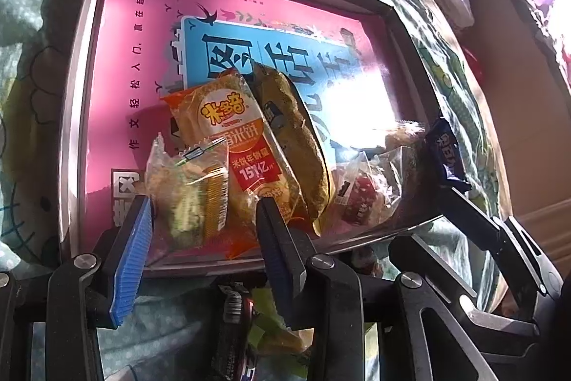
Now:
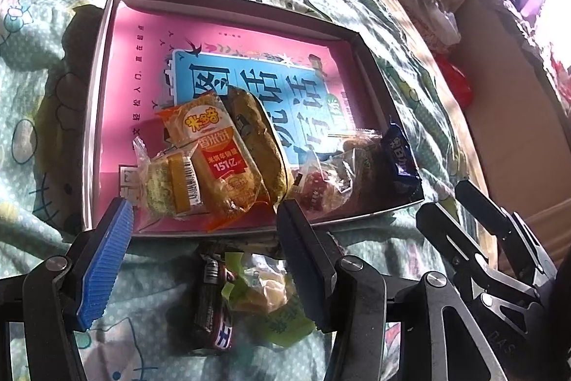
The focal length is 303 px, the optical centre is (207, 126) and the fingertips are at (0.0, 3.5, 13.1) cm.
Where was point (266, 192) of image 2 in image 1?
[305, 205]
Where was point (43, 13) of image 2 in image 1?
out of view
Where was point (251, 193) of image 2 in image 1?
[286, 208]
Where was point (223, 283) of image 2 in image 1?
[249, 323]
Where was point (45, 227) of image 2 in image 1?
[14, 260]
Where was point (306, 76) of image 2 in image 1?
[339, 53]
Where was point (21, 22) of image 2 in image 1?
out of view
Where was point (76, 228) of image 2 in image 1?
[57, 255]
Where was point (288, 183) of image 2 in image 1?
[330, 192]
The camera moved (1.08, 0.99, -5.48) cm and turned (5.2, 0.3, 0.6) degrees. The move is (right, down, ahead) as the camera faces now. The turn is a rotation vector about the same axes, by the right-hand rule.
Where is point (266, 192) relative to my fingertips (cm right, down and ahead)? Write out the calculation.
In image 1: (305, 205)
Lens distortion: small
Without the rotation = (305, 205) rotated by (-5.2, -0.3, -0.6) degrees = (307, 234)
Parallax in y = 234 - 192 = 42 px
Pixels from centre = 234 - 126 = 108 px
Depth = (focal length · move down - pixels from centre · move ahead) / parallax = (303 · 0.99 - 108 · (-5.48)) / 42 = (299.97 - (-591.84)) / 42 = 891.81 / 42 = 21.2 cm
Right of the camera ≈ 4.3 cm
Down from the camera ≈ 4.8 cm
From the fingertips = (right, down, depth) - fingertips = (4.3, 4.8, 21.2) - (0.0, 3.5, 13.1) = (4.3, 1.3, 8.1) cm
Would closing now pinch that exact spot? no
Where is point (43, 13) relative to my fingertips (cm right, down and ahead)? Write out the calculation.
In image 1: out of view, so can't triangulate
Depth ≈ 23.4 cm
Right of the camera ≈ -15.1 cm
Down from the camera ≈ -10.3 cm
From the fingertips = (right, down, depth) - fingertips = (-15.1, -10.3, 23.4) - (0.0, 3.5, 13.1) = (-15.1, -13.8, 10.3) cm
Would closing now pinch that exact spot? no
